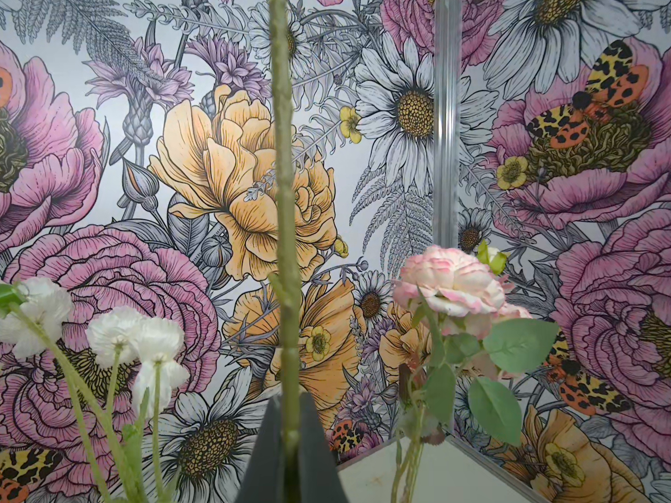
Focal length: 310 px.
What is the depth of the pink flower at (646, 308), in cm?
44.5
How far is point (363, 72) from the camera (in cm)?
62.5
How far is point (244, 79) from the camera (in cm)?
51.8
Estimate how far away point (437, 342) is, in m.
0.207
